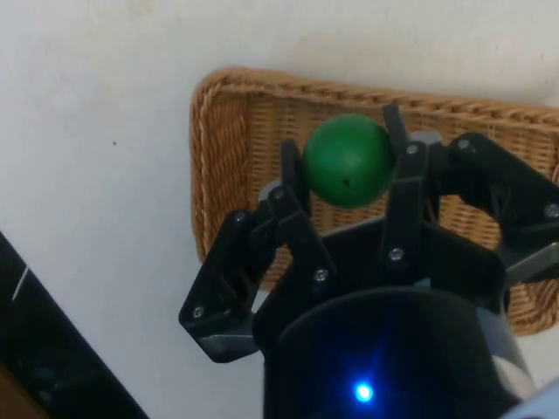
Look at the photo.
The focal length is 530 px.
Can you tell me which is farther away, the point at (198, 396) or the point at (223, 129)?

point at (198, 396)

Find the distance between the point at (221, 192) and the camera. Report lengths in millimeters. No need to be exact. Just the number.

421

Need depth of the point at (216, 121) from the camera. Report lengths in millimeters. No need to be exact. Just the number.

378

